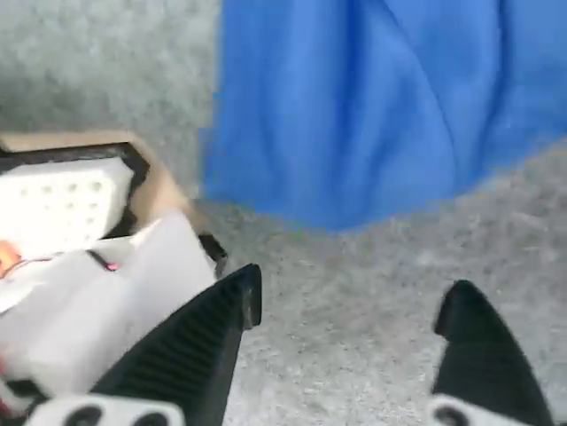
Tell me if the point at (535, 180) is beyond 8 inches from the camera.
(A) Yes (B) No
B
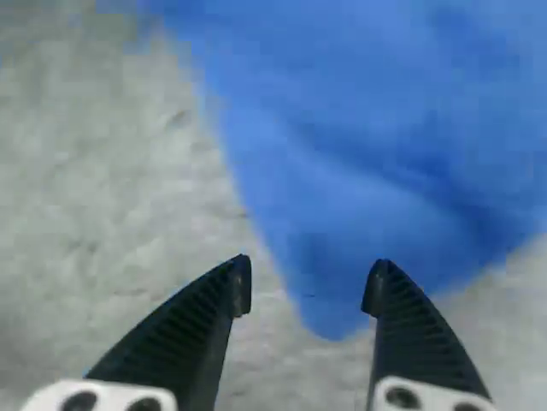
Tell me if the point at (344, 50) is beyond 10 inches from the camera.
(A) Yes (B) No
B
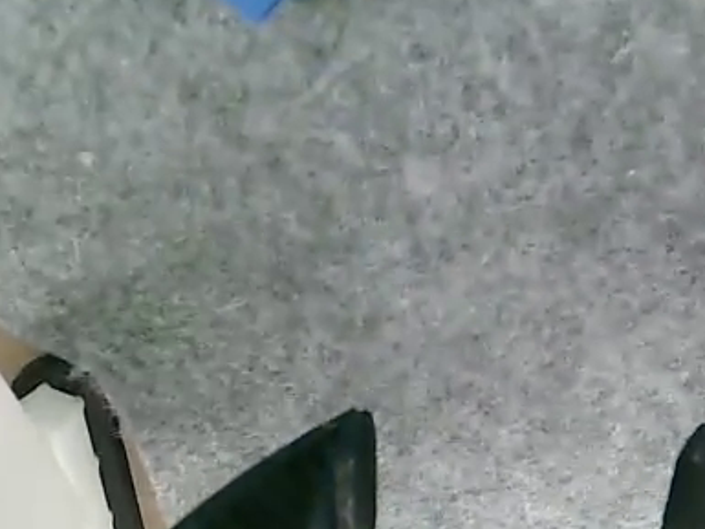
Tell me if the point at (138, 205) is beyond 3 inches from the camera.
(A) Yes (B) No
A
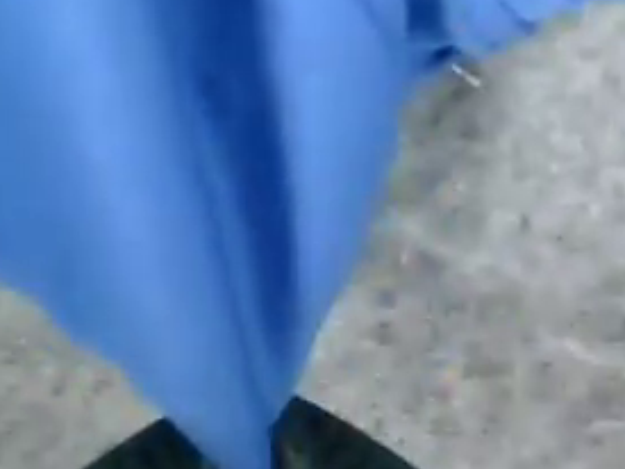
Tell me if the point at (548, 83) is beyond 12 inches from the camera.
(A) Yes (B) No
B
